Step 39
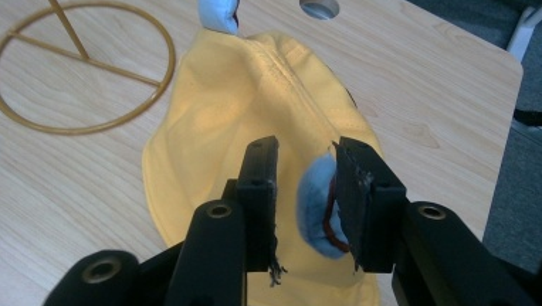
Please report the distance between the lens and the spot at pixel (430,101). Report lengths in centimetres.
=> 32.5 cm
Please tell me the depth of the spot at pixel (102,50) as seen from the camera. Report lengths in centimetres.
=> 30.2 cm
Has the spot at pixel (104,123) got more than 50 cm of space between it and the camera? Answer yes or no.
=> no
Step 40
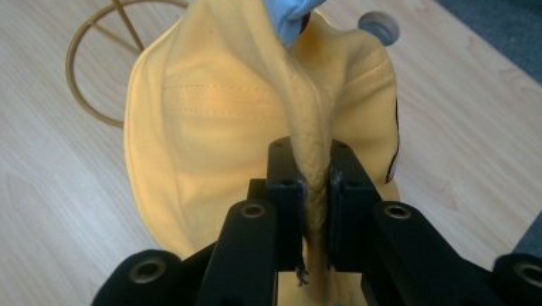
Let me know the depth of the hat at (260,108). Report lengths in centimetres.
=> 12.7 cm
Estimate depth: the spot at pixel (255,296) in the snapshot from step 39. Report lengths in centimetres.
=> 20.9 cm
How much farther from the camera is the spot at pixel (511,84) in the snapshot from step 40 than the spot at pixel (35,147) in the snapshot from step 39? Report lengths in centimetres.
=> 8.9 cm
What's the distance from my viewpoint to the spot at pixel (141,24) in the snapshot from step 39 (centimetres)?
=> 32.2 cm
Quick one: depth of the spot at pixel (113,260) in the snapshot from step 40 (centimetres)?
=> 27.1 cm
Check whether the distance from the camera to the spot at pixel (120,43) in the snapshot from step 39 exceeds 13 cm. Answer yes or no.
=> yes
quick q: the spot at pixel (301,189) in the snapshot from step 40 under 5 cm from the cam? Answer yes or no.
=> no
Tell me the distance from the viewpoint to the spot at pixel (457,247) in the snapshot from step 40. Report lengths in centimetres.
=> 28.8 cm
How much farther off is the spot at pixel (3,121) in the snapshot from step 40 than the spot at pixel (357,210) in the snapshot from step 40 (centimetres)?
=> 22.3 cm
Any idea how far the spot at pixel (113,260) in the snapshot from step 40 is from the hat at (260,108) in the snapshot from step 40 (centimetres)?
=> 22.5 cm
